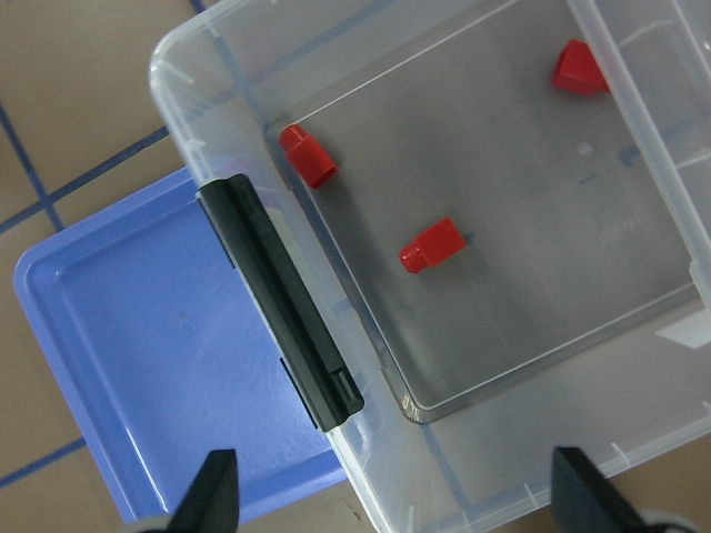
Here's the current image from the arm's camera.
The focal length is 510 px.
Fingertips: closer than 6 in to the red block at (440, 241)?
No
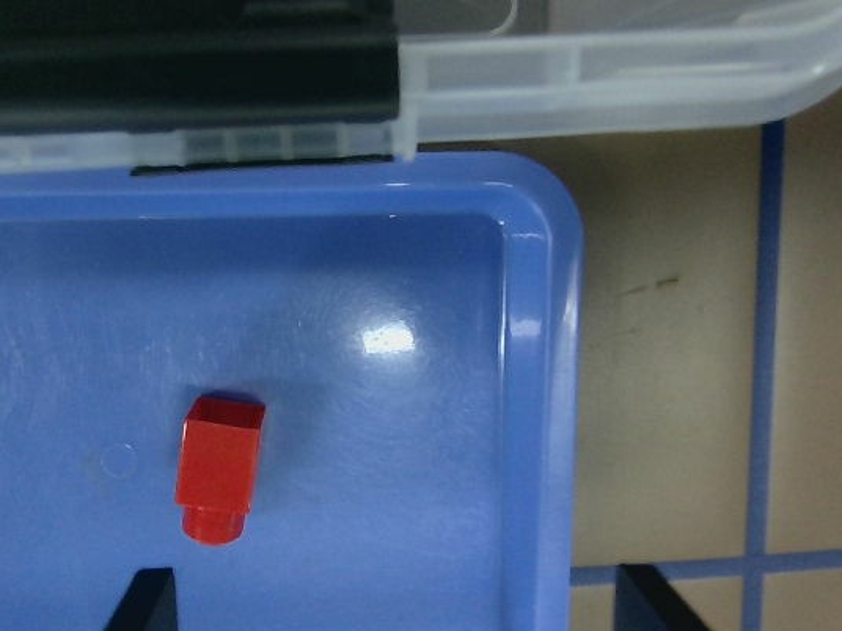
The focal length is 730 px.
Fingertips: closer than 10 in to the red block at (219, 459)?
Yes
